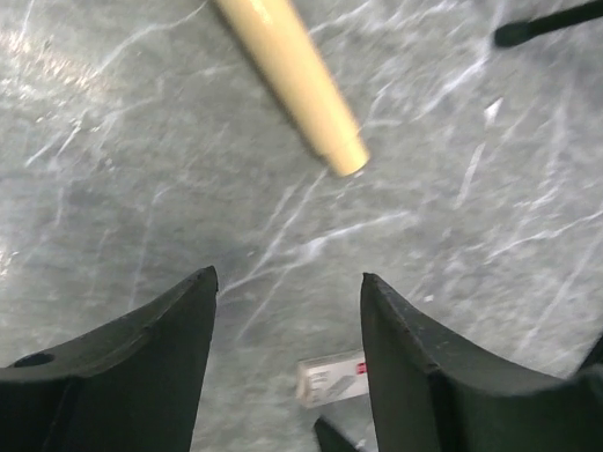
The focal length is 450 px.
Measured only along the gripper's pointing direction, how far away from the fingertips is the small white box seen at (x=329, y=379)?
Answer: 4.1 centimeters.
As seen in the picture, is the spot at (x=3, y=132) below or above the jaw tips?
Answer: Above.
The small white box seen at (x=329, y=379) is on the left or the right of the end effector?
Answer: Right.
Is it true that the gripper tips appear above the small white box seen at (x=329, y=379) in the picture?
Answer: Yes.
